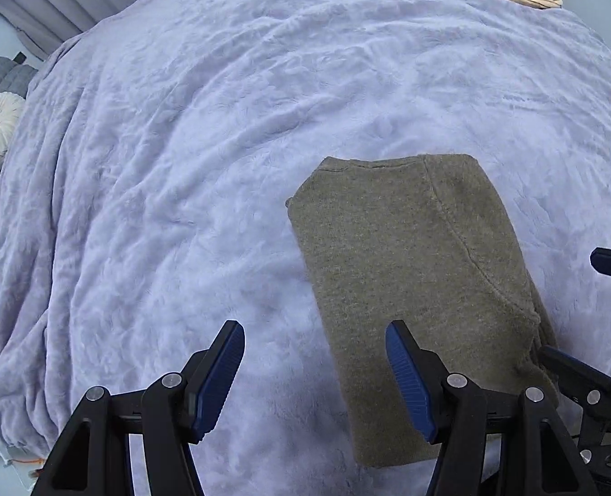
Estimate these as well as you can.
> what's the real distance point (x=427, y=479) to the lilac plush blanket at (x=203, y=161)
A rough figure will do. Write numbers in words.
Four hundred forty-five millimetres
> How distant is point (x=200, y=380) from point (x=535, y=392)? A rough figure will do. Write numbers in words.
One hundred three millimetres
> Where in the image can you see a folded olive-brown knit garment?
(x=407, y=279)
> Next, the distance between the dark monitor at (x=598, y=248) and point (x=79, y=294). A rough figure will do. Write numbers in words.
Not in this picture
